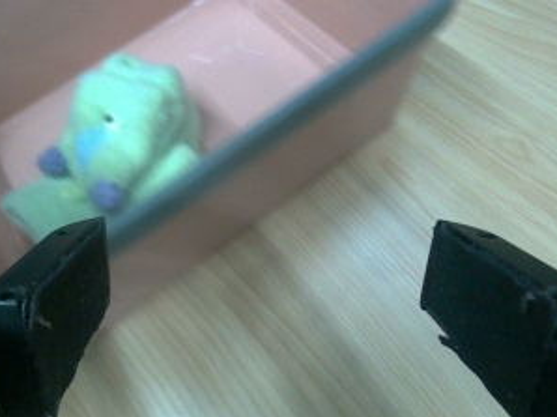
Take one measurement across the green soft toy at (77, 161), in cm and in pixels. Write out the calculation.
Physical size ≈ 11.4 cm
Opposite edges: (5, 212), (183, 89)
Apparent size = sqrt((183 - 5)^2 + (212 - 89)^2) = 216 px
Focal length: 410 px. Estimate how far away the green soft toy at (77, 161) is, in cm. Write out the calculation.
Depth = focal length * physical size / apparent size = 410 * 11.4 / 216 = 21.6 cm
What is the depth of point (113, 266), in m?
0.164
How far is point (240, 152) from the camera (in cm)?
14.6
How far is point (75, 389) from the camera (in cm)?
20.5
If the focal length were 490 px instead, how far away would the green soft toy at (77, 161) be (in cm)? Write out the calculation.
Depth = focal length * physical size / apparent size = 490 * 11.4 / 216 = 25.9 cm
